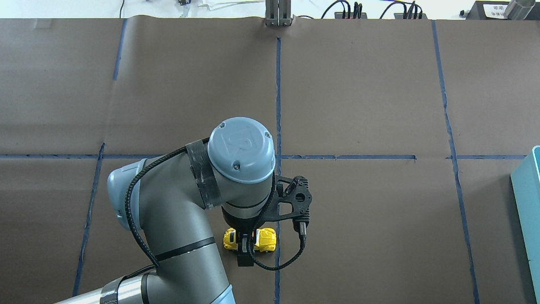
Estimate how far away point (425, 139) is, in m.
0.923
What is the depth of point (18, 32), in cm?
102.1
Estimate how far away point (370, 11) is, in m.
1.187
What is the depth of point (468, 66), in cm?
98.7
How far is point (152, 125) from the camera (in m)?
0.929
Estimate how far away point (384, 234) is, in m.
0.834
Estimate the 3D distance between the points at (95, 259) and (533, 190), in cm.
89.3
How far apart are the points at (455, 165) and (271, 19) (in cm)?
57.4
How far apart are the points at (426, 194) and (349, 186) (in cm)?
17.0
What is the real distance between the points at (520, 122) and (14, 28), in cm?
128.5
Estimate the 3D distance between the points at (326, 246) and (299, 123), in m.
0.303
